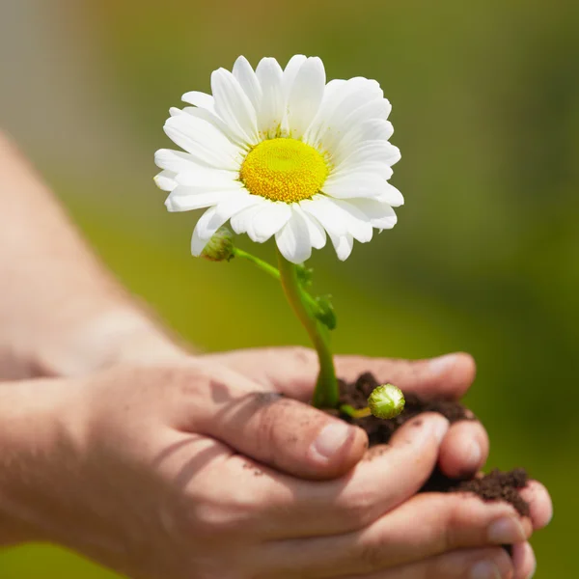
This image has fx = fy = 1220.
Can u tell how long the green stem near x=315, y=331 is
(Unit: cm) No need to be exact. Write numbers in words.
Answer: Six centimetres
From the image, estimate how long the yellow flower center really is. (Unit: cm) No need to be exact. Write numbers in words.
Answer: Three centimetres
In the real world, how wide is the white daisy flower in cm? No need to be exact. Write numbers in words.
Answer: Eight centimetres
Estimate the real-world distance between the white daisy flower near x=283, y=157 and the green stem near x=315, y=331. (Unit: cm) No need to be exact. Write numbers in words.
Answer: Eight centimetres
